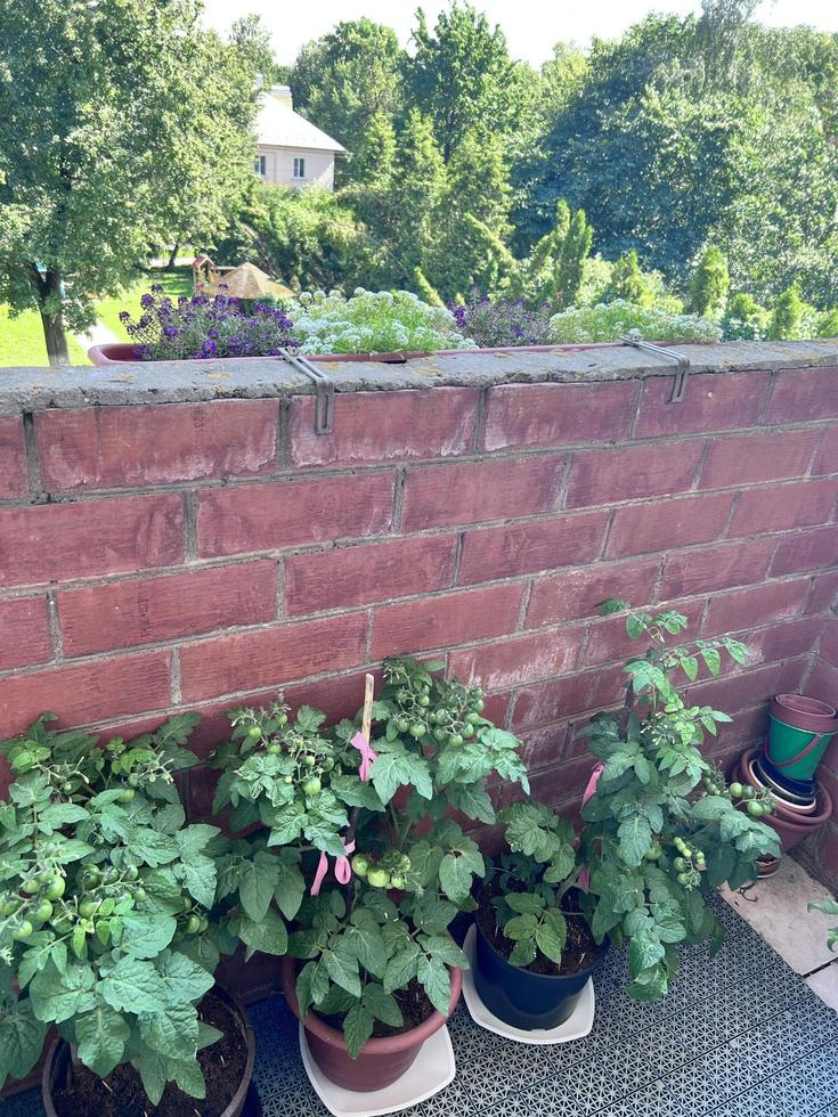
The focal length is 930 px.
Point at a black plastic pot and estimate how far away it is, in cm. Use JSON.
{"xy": [525, 989], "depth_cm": 133.4}
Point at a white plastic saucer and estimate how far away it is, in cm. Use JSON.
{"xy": [521, 1034], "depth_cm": 138.2}
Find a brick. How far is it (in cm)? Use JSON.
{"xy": [156, 443], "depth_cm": 100.1}
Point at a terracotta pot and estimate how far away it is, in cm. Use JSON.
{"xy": [374, 1050], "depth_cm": 119.7}
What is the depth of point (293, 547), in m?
1.13
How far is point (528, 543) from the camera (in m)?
1.30
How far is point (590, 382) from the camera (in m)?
1.23
